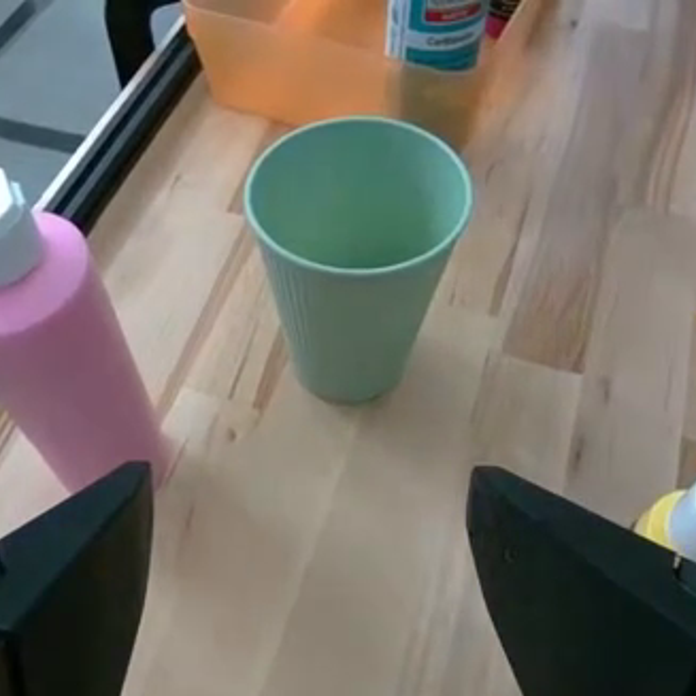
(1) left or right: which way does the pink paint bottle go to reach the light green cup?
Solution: right
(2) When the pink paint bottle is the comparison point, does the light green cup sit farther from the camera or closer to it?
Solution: farther
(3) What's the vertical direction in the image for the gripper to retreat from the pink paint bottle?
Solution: down
